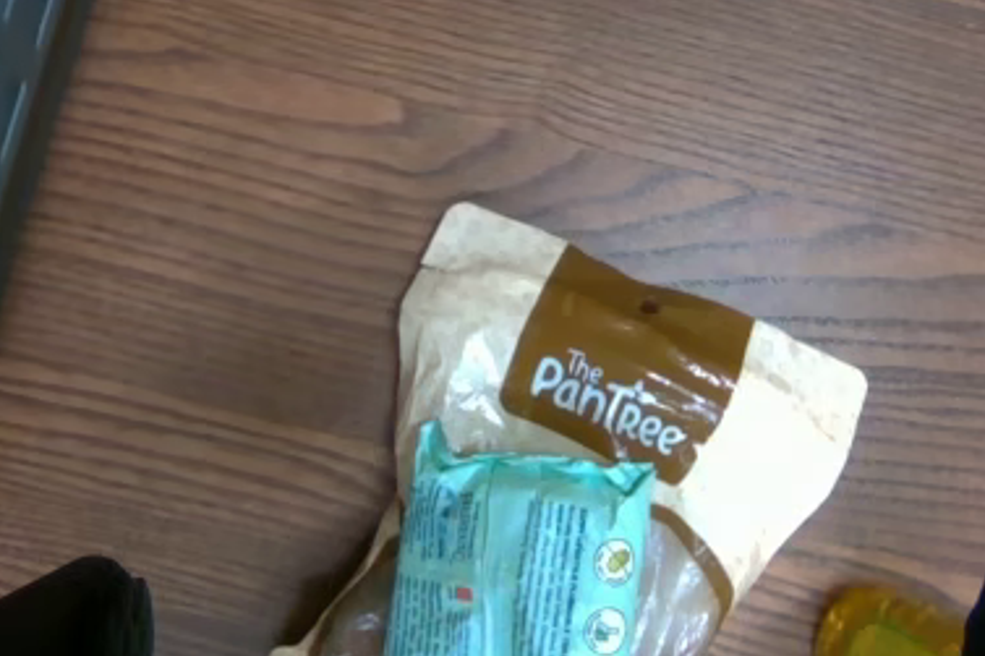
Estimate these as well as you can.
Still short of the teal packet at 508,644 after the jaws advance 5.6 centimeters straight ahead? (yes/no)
yes
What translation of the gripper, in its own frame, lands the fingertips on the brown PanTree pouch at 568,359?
right 0.8 centimeters; down 6.1 centimeters; forward 16.5 centimeters
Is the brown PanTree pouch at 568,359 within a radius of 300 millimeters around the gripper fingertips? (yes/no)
yes
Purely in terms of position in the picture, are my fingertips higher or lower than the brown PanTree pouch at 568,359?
lower
